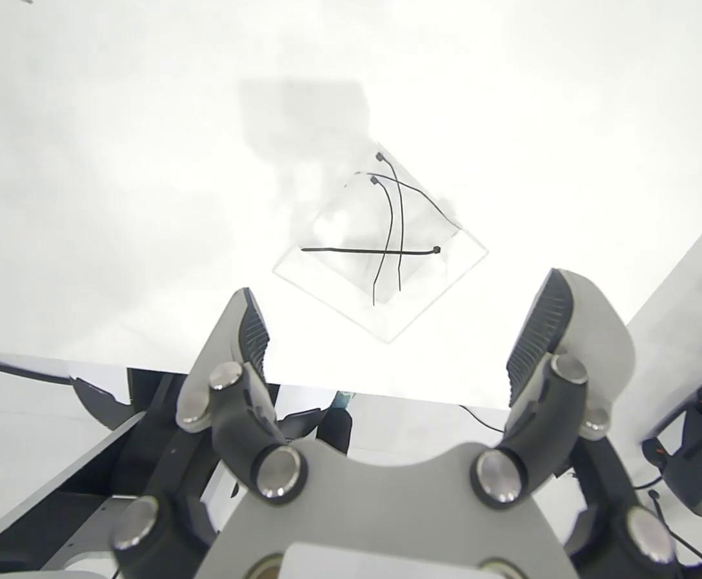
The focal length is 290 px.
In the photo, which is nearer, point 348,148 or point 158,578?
point 158,578

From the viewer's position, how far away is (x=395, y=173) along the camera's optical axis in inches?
7.06

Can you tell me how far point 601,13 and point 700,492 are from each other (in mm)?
2473

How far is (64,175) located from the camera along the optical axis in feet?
0.622

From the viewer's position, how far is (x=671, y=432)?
1461 mm

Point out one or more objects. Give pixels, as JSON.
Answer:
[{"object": "clear square sheet", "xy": [453, 276]}]

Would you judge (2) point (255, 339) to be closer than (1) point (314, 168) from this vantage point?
Yes

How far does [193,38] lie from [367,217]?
128 mm

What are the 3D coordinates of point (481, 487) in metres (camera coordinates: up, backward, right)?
(-0.037, -0.054, 0.025)

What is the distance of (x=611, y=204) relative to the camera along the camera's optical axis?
18.2 cm

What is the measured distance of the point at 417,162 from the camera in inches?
6.88

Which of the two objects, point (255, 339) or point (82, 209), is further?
point (82, 209)

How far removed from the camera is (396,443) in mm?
1510

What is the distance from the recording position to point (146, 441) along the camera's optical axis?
63.0cm

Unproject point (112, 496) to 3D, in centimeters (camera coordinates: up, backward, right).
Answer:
(-37.1, -61.8, -42.3)

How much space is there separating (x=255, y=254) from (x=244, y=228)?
0.066ft

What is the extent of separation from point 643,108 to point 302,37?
20.9 centimetres

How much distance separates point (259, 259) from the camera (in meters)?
0.217
